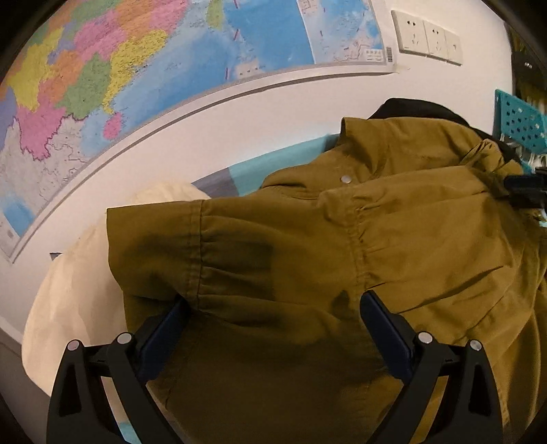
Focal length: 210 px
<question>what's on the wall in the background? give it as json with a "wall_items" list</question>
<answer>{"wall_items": ["colorful map", "white switches"]}</answer>
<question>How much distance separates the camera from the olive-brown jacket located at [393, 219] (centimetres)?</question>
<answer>13.0 cm</answer>
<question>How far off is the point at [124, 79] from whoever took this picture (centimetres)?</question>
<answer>15.9 cm</answer>
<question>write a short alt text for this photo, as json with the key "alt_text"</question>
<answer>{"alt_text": "black gripper fingers in front of a draped olive-brown garment, with a colorful map on the wall behind"}</answer>
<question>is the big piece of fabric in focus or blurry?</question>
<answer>mostly in focus</answer>
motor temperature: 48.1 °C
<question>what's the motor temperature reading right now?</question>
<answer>the motor temperature reads 48.1 °c.</answer>
